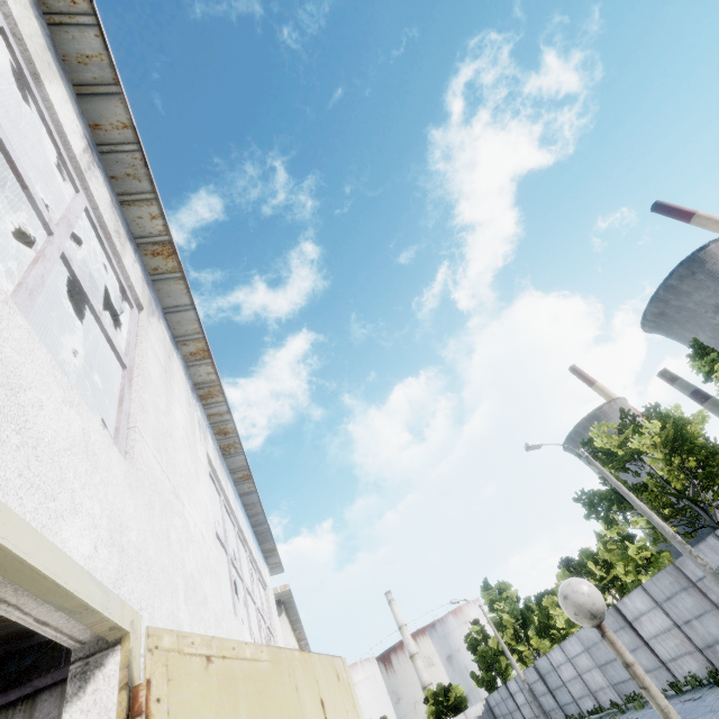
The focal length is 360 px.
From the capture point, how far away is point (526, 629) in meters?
33.8

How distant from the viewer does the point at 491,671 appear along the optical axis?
42.9 meters

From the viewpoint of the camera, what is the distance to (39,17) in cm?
290

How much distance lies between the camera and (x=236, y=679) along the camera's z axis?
6.71 ft

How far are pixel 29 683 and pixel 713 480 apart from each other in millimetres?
28539

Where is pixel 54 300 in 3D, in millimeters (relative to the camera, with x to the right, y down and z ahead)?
(-3725, -720, 4391)

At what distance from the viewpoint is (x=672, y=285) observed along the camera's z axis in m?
79.1

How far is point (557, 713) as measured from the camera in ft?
91.9

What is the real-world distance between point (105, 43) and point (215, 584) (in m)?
5.21

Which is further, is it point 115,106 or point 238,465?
point 238,465

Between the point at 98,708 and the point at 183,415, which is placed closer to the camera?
the point at 98,708

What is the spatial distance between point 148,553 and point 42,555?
1153 millimetres

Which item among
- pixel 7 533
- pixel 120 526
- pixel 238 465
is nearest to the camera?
pixel 7 533

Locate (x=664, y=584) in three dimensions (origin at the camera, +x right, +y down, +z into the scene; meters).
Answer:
(14.50, 10.71, 17.09)

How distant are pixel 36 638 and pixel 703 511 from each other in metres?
27.5

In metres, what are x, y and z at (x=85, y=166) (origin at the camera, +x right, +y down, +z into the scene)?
(-2.33, -1.64, 3.07)

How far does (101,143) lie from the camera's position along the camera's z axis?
362cm

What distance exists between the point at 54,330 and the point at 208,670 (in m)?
4.60

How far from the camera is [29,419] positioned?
55.7 inches

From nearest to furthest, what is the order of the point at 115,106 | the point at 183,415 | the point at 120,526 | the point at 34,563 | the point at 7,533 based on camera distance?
the point at 7,533
the point at 34,563
the point at 120,526
the point at 115,106
the point at 183,415

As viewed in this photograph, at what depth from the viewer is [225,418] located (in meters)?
6.39

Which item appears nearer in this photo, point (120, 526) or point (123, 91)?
point (120, 526)

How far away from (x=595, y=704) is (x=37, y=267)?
3627 cm
